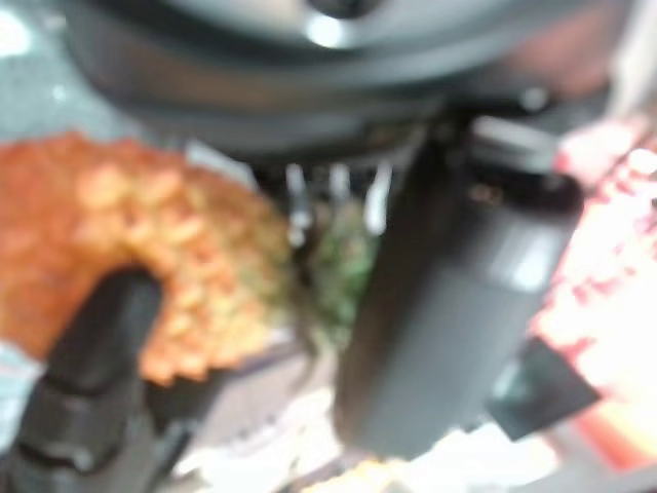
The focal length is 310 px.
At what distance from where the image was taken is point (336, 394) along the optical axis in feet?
0.255

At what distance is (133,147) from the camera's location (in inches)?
4.72

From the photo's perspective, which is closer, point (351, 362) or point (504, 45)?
point (504, 45)

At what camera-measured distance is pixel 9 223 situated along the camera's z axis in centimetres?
10.1

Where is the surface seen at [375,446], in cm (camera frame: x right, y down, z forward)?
(0.8, 4.4, 7.5)

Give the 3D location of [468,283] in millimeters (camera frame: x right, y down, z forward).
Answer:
(19, 3, 47)

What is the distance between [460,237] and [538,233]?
0.010 m

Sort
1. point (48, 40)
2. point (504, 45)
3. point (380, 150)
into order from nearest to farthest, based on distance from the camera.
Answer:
point (504, 45)
point (380, 150)
point (48, 40)

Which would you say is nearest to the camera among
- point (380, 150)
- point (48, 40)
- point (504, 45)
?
point (504, 45)

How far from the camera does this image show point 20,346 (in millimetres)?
101

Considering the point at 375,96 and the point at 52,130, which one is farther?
the point at 52,130

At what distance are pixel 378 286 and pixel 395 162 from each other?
2.6 centimetres

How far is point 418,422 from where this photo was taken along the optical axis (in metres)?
0.066

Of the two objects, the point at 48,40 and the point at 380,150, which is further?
the point at 48,40

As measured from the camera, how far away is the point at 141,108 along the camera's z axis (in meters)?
0.054

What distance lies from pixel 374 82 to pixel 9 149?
0.136 meters

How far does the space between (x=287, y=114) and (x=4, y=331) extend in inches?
4.73

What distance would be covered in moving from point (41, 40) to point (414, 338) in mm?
278

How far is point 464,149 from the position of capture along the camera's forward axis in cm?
4.8

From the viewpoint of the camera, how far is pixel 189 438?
0.541 feet

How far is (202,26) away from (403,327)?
0.180 feet

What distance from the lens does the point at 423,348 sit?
56 mm

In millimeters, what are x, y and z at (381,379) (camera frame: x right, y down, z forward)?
(8, 24, 63)
